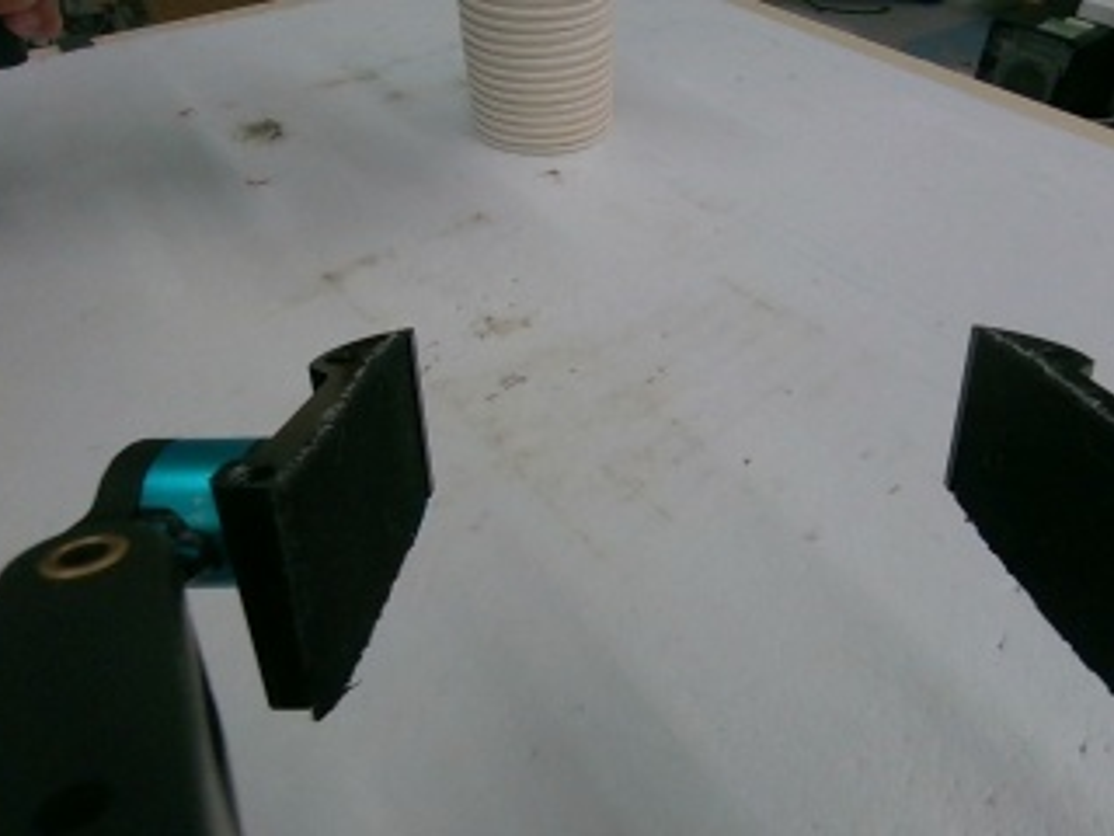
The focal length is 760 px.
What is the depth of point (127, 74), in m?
0.429
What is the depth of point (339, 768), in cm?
16.8
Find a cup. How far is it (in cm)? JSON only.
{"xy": [541, 43], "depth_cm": 33.8}
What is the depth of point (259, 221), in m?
0.325
